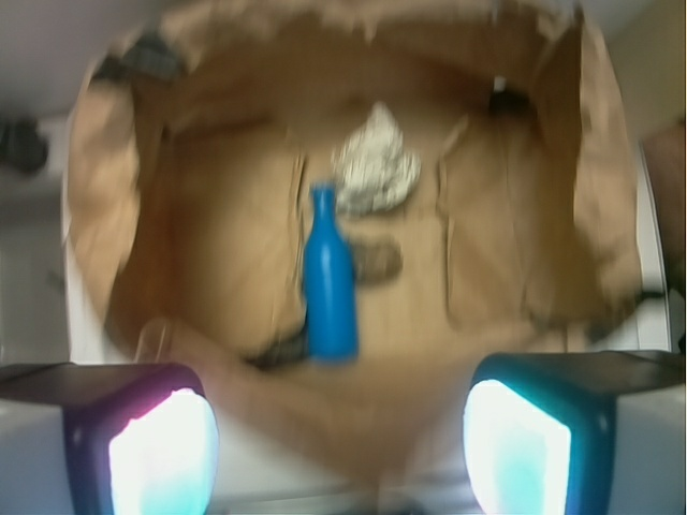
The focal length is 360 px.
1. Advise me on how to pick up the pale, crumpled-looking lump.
Grip it gently around its sides.
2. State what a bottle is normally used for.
Holding liquids.
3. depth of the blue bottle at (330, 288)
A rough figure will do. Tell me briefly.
Maybe 218 millimeters.
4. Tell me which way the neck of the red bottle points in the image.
The bottle is blue; its neck points up.
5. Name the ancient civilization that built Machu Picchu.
The Inca.
